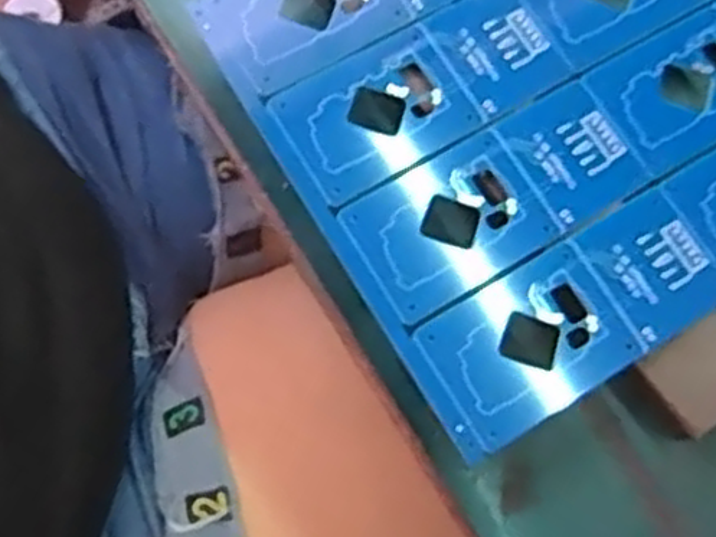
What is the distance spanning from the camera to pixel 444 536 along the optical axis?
41.3 cm

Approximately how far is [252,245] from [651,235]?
0.734 feet

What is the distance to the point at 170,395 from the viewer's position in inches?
16.18

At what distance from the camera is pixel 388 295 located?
27.8 cm

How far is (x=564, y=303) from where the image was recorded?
0.938 ft

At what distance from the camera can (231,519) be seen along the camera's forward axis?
0.39 metres

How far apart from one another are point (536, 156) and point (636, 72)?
0.05 meters

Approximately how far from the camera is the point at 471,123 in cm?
29.7

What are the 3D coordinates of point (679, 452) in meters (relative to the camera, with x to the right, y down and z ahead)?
(0.095, 0.054, 0.300)

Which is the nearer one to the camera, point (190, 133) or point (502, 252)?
point (502, 252)

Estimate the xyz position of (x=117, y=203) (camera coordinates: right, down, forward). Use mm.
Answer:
(-107, -29, 431)

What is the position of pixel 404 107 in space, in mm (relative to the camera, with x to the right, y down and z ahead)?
(14, -50, 296)

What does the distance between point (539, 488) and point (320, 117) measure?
0.419ft

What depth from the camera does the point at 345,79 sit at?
0.29 m

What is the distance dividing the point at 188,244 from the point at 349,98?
0.600ft

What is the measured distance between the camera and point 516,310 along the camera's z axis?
0.28m

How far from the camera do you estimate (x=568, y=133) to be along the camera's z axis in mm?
298

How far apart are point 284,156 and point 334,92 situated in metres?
0.03

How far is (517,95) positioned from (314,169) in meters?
0.07

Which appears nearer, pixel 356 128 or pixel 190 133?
pixel 356 128
